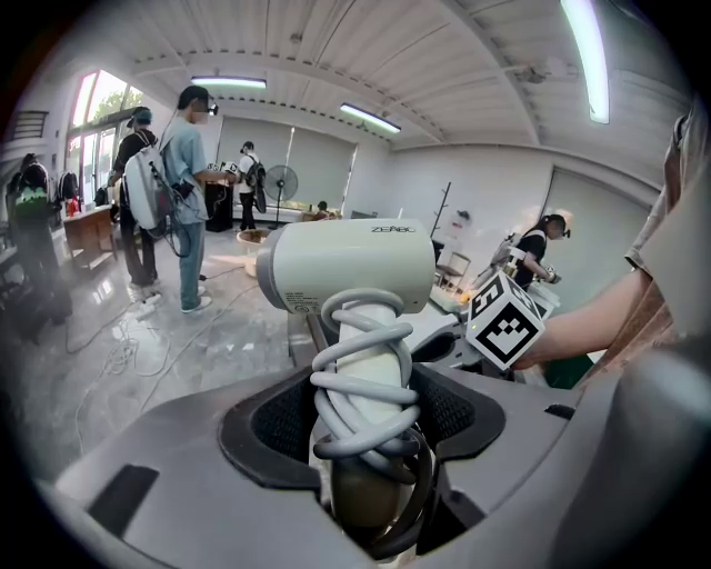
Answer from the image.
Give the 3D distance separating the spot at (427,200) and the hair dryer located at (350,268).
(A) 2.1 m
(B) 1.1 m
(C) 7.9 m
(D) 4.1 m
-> D
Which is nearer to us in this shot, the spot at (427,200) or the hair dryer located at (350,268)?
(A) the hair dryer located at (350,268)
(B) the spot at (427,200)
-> A
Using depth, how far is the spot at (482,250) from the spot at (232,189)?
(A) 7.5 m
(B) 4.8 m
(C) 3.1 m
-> B
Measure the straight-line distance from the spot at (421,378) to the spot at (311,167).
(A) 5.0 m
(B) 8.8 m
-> A
